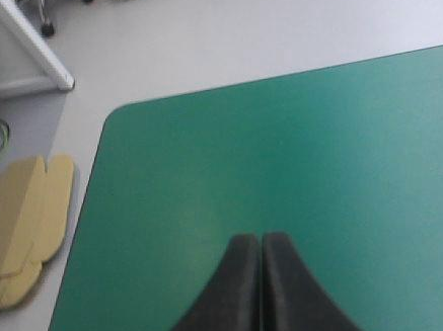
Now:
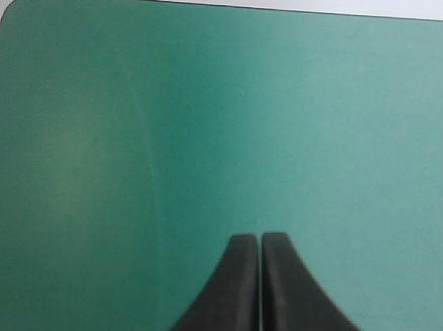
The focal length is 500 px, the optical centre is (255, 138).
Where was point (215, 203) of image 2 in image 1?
[267, 229]
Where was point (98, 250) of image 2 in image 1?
[185, 278]
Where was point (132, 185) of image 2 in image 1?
[203, 227]
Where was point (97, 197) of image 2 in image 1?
[180, 240]
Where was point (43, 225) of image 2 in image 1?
[145, 266]
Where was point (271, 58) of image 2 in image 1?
[299, 107]
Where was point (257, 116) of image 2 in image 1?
[293, 155]
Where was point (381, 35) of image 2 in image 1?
[391, 67]
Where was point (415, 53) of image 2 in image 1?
[423, 74]
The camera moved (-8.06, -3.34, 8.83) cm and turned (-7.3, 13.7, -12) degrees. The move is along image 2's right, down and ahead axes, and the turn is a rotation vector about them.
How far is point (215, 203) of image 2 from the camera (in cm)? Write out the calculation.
In image 1: (267, 229)
Lens distortion: small
Corrected for the turn = (267, 229) rotated by (7.3, -13.7, 12) degrees = (134, 154)
Parallax in x = 134 − 215 = -81 px
Pixels from centre = 134 − 255 = -121 px
Depth = (focal length × move right − pixels from centre × move ahead) ÷ parallax = (500 × (-8.06) − (-121) × 8.83) ÷ (-81) = (-4030 − (-1068.43)) ÷ (-81) = -2961.57 ÷ (-81) = 36.6 cm
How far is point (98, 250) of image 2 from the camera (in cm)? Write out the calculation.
In image 1: (185, 278)
Lens distortion: small
Corrected for the turn = (185, 278) rotated by (7.3, -13.7, 12) degrees = (38, 188)
Parallax in y = 188 − 250 = -62 px
Pixels from centre = 188 − 138 = 50 px
Depth = (focal length × move down − pixels from centre × move ahead) ÷ parallax = (500 × (-3.34) − 50 × 8.83) ÷ (-62) = (-1670 − 441.5) ÷ (-62) = -2111.5 ÷ (-62) = 34.1 cm
